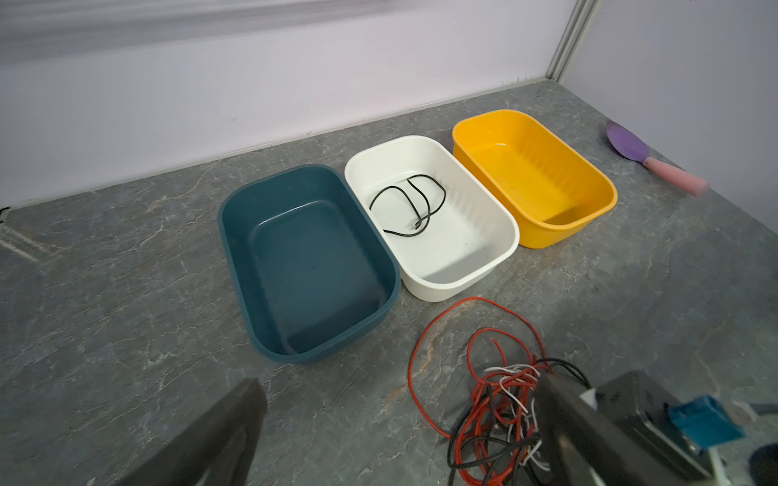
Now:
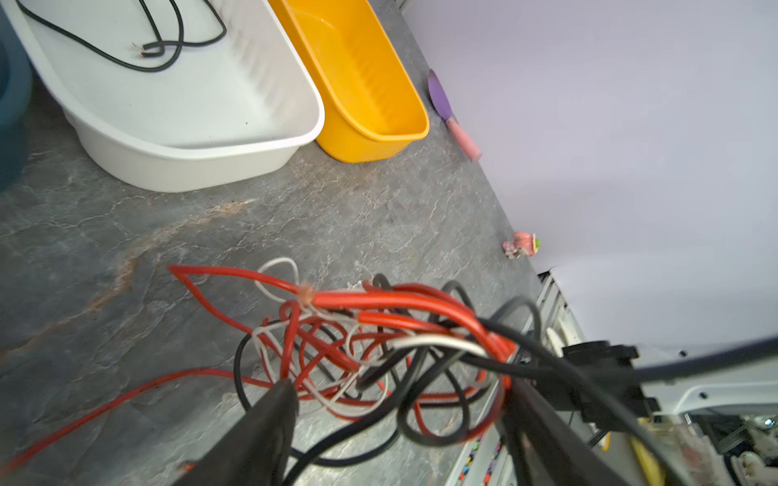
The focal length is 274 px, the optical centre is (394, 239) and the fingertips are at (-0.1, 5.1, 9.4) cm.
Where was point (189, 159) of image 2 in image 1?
[454, 287]
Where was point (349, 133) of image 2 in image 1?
[540, 231]
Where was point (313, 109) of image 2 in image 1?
[509, 227]
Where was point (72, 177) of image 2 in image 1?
[402, 301]
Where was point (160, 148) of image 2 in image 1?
[442, 286]
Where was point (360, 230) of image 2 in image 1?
[565, 304]
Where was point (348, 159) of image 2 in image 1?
[541, 246]
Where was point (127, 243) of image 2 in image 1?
[428, 332]
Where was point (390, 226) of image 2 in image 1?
[596, 295]
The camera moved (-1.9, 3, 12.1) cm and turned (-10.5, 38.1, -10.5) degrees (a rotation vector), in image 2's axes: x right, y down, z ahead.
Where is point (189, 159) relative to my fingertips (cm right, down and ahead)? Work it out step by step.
Same point in image 1: (454, 287)
Lens distortion: small, but non-square pixels can throw off triangulation
Estimated depth ≈ 15.6 cm
Right of the camera ≈ -11.7 cm
Down from the camera ≈ -4.3 cm
From the fingertips = (right, down, depth) − fingertips = (-11.7, -4.3, 15.6) − (-0.1, 5.1, 9.4) = (-11.6, -9.4, 6.2) cm
Between the fingers? no
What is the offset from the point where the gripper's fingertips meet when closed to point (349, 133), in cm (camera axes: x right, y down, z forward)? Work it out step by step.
Same point in image 1: (540, 231)
Lens distortion: small, but non-square pixels can throw off triangulation
Estimated depth ≈ 27.6 cm
Right of the camera ≈ -4.5 cm
Down from the camera ≈ -10.0 cm
From the fingertips = (right, down, depth) − fingertips = (-4.5, -10.0, 27.6) − (-0.1, 5.1, 9.4) = (-4.4, -15.1, 18.2) cm
Between the fingers? no
